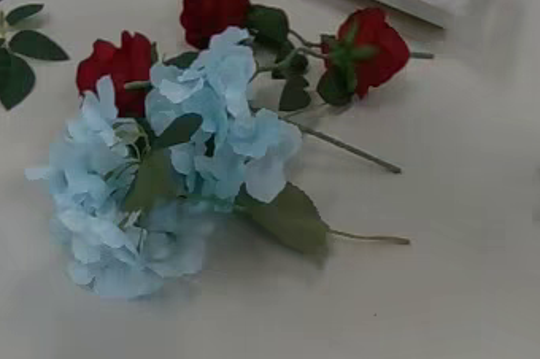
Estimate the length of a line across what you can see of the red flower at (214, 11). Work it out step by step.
True span ≈ 6.8 cm
Edges: (182, 6), (246, 17)
Apparent span = sqrt((246 - 182)^2 + (17 - 6)^2) = 65 px
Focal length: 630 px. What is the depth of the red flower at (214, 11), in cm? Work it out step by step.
Distance = focal length * true span / apparent span = 630 * 6.8 / 65 = 65.9 cm
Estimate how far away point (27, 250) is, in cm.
47.3
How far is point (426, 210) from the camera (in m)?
0.589
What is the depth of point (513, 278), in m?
0.558
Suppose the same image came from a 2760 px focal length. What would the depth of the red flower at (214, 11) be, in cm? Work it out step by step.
Distance = focal length * true span / apparent span = 2760 * 6.8 / 65 = 288.7 cm
